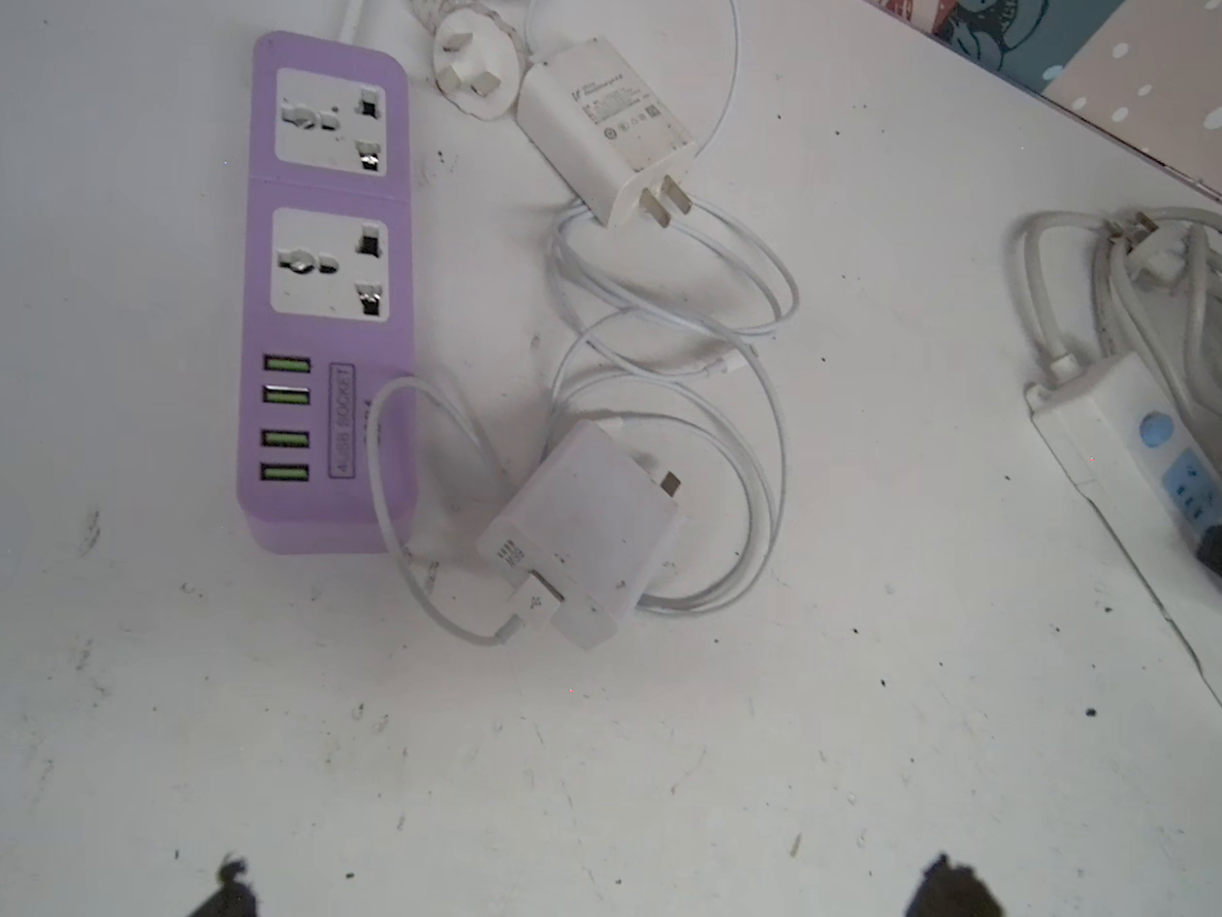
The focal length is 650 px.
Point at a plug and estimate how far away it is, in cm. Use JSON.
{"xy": [578, 540], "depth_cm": 19.9}
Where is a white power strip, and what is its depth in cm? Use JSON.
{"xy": [1109, 422], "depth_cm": 30.4}
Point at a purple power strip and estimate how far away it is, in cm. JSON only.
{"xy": [326, 345], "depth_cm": 19.4}
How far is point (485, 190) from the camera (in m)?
0.260
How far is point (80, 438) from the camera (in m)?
0.196
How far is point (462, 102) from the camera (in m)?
0.261
